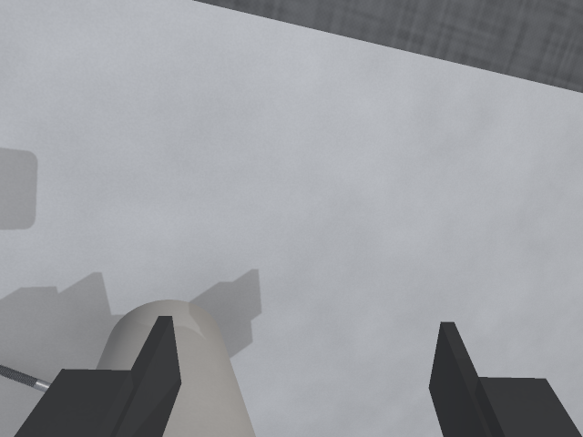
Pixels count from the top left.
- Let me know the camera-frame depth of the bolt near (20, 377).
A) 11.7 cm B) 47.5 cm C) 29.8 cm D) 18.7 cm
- D
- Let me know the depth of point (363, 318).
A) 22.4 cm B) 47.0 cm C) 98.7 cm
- A
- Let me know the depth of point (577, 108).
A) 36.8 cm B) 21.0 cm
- B
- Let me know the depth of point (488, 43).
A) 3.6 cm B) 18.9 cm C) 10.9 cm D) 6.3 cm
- B
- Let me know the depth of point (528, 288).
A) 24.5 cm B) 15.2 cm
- A
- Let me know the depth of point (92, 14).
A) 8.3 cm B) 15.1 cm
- B
